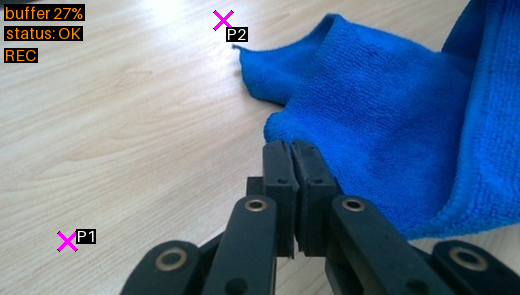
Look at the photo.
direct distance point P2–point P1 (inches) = 9.7
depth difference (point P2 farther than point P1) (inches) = 5.6
